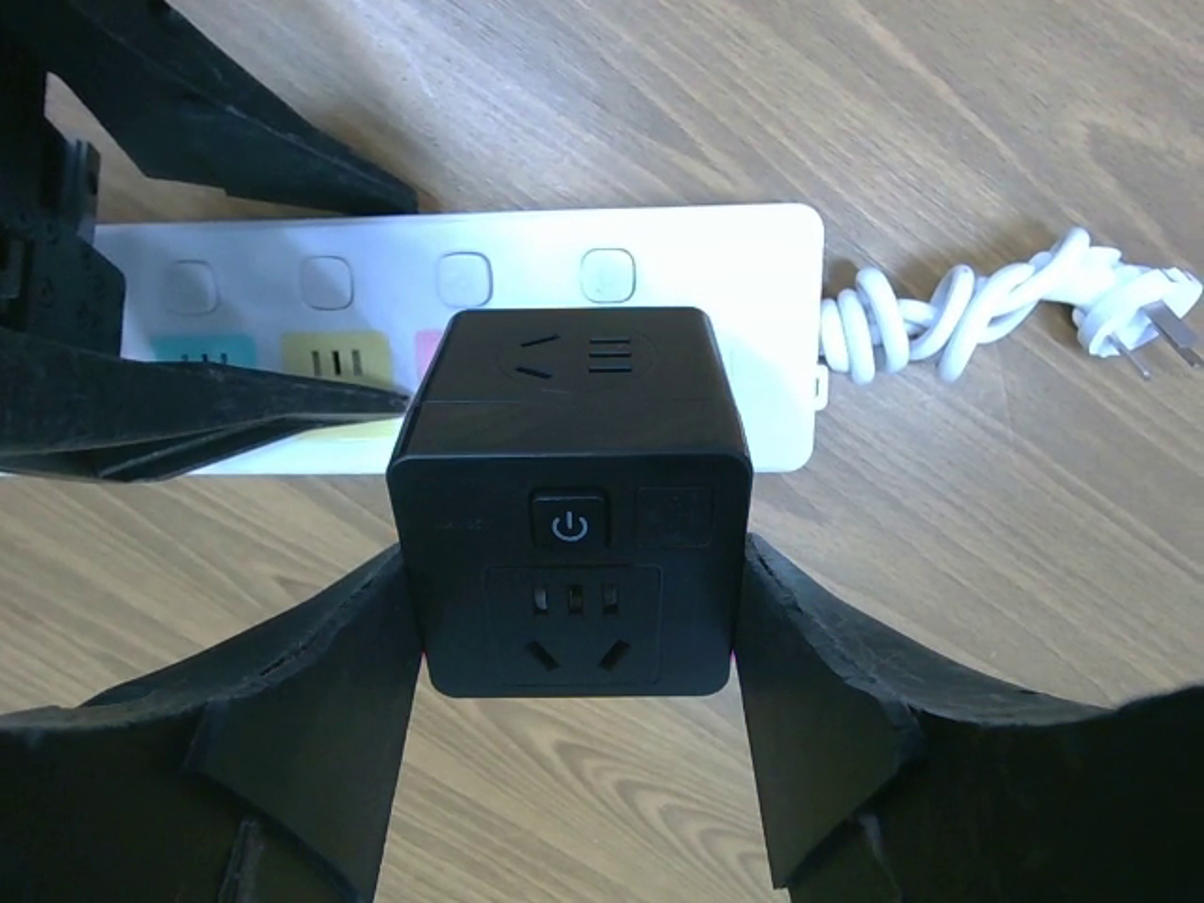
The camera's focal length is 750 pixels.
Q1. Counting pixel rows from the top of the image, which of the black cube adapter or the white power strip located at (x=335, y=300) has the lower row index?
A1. the white power strip

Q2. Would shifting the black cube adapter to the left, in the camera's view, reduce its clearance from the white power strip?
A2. yes

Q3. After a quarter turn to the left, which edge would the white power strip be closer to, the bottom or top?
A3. bottom

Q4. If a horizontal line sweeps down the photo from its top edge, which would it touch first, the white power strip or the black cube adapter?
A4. the white power strip

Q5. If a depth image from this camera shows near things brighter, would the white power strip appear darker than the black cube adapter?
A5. yes

